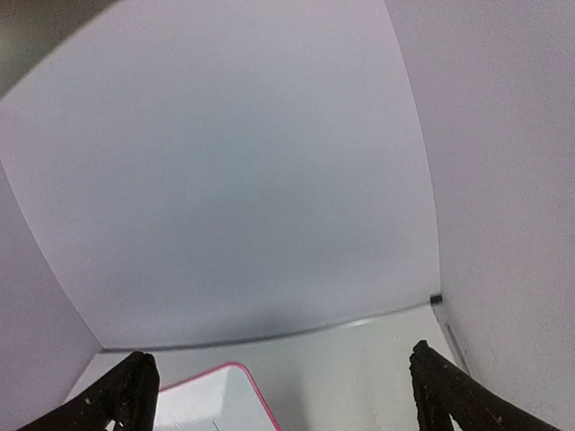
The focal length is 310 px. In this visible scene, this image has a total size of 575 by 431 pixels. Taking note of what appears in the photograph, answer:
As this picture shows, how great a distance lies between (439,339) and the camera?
22.63 inches

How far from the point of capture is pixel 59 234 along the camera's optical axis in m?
0.789

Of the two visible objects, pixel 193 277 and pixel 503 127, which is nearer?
pixel 503 127

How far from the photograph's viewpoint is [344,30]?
492 millimetres

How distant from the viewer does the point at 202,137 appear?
61.6cm

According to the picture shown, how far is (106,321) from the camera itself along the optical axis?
3.029ft

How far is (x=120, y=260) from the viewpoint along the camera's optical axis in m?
0.792

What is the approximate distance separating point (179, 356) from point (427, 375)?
0.864m

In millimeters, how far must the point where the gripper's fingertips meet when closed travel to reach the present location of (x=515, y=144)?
320

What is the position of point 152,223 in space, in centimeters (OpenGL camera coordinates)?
(-32.1, -1.3, -72.4)

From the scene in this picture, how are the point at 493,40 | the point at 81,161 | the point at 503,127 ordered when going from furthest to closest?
the point at 81,161
the point at 503,127
the point at 493,40

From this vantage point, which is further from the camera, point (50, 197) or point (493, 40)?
point (50, 197)

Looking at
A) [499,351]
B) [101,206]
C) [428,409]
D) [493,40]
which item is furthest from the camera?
[101,206]

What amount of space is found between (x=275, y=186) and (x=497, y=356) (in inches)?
21.00

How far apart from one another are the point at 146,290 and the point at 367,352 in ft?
2.030

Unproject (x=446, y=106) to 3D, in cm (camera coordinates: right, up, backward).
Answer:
(25.1, 17.0, -40.6)

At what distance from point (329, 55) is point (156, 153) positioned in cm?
41.9

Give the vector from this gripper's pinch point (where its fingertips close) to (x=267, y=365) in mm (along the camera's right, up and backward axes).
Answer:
(-36, -303, -588)

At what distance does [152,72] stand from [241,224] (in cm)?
39.1

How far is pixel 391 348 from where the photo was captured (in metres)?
0.608

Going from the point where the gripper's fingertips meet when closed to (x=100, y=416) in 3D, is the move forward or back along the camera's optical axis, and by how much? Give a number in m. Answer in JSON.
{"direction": "back", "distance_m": 0.034}

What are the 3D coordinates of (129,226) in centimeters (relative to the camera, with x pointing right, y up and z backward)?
(-39.3, -2.3, -73.8)

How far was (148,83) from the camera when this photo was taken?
1.876ft

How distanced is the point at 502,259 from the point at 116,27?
2.701 feet

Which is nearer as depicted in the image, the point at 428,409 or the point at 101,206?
the point at 428,409

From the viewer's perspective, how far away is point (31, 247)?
0.805 meters

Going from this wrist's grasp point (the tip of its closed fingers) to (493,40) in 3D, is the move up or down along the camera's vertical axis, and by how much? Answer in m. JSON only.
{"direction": "up", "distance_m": 0.228}
